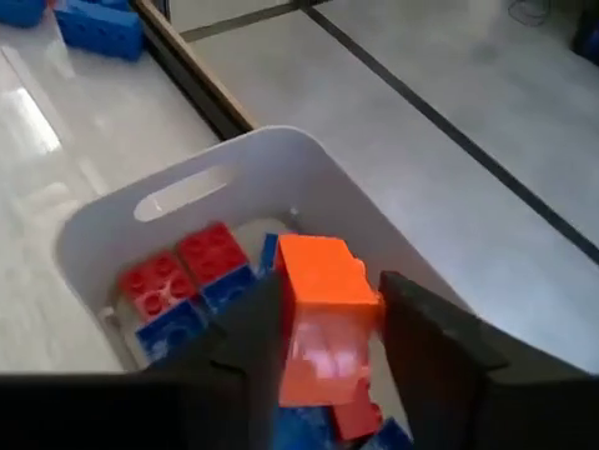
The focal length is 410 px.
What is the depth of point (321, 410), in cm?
19.5
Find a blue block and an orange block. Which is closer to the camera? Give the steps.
Blue block: at (101, 29), depth ~ 32.7 cm
Orange block: at (331, 298), depth ~ 9.3 cm
Comparison: 9.3 < 32.7
Closer: orange block
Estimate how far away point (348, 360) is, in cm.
9.8
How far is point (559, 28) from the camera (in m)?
2.257
